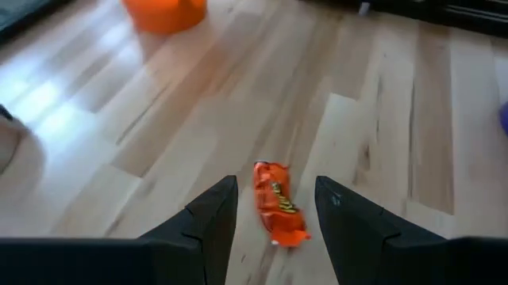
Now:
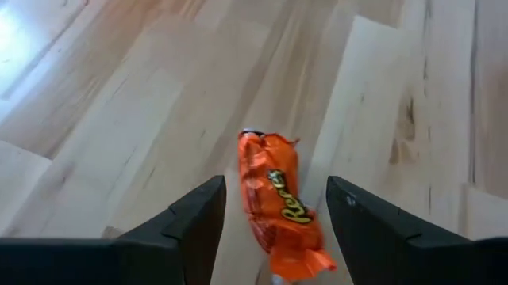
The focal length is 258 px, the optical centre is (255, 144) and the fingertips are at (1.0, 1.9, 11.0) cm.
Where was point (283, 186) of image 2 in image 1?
[279, 192]
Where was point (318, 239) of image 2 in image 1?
[302, 223]
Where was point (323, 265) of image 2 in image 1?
[303, 236]
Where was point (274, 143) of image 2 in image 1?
[274, 168]
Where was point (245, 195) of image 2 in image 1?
[257, 198]
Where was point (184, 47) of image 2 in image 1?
[221, 114]
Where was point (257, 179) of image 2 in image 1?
[264, 188]
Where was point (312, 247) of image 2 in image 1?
[298, 228]
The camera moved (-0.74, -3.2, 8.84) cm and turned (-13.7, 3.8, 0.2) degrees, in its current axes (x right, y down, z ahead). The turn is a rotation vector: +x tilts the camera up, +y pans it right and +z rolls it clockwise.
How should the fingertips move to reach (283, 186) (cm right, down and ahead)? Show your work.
Same point in image 1: (279, 192)
Lens distortion: small
Corrected for the turn = (279, 192) rotated by (13.7, -3.8, -0.2) degrees = (262, 130)
Disparity in y = 130 − 186 = -56 px
Pixels from centre = 130 − 144 = -14 px
Depth = (focal length × move down − pixels from centre × move ahead) ÷ disparity = (258 × (-3.2) − (-14) × 8.84) ÷ (-56) = (-825.6 − (-123.76)) ÷ (-56) = -701.84 ÷ (-56) = 12.5 cm
Right of the camera = (x − centre x) × depth ÷ focal length = (283 − 255) × 12.5 ÷ 258 = 1.4 cm
Down from the camera = (y − centre y) × depth ÷ focal length = (186 − 144) × 12.5 ÷ 258 = 2.0 cm
From the fingertips = (right, down, depth) − fingertips = (1.4, 2.0, 12.5) − (1.0, 1.9, 11.0) = (0.4, 0.1, 1.5) cm
If I closed now, would that point be between the fingertips? maybe
